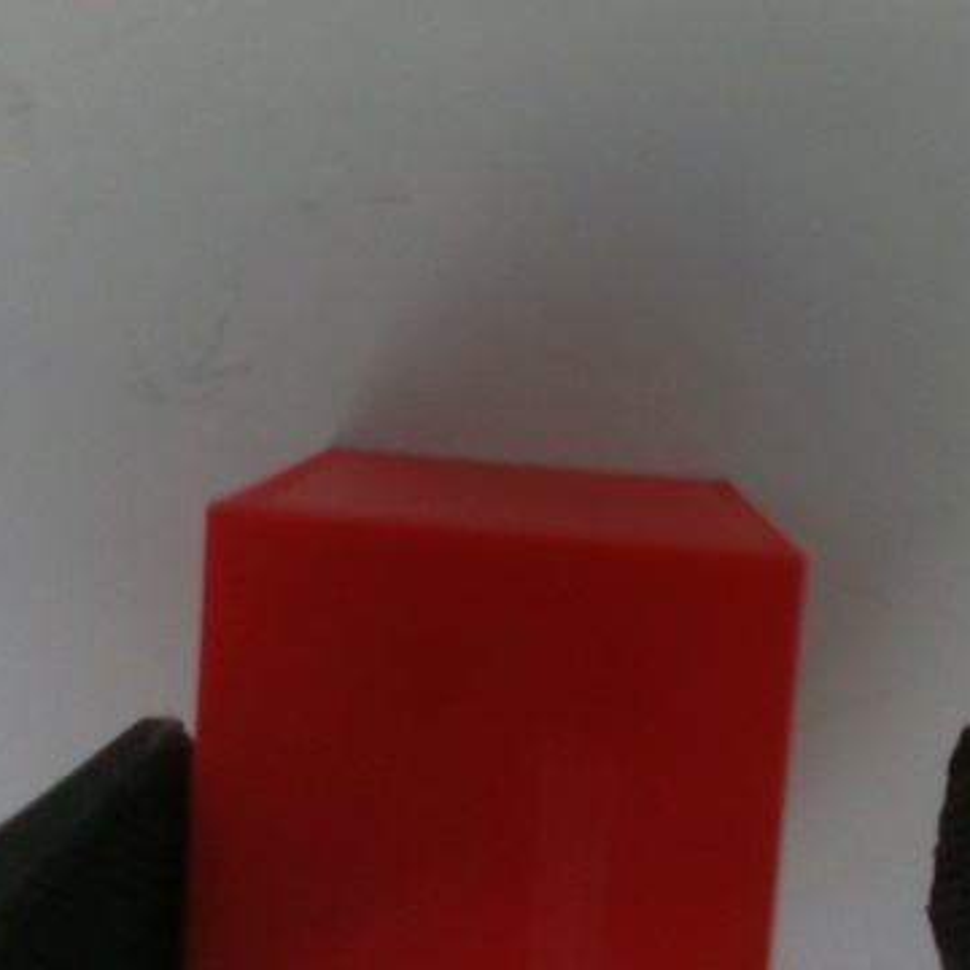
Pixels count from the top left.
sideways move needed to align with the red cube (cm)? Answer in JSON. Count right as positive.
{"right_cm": -0.6}

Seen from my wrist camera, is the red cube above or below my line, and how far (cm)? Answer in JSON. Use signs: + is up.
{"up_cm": 2.6}

